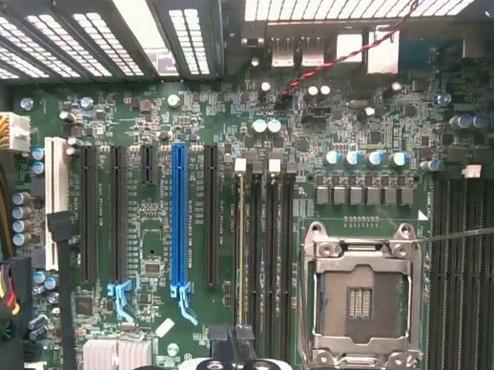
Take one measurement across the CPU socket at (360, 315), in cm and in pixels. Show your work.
Real size ≈ 8.4 cm
Edge pixels: (360, 237), (360, 368)
Size in the image = 368 − 237 = 131 px
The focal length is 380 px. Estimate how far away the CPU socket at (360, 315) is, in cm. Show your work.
Distance from the camera = focal length × real size ÷ size in the image = 380 × 8.4 ÷ 131 = 24.4 cm
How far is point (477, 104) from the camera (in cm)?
23.2
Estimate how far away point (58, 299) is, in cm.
24.3
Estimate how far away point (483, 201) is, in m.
0.231
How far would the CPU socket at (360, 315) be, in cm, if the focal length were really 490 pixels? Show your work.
Distance from the camera = focal length × real size ÷ size in the image = 490 × 8.4 ÷ 131 = 31.4 cm
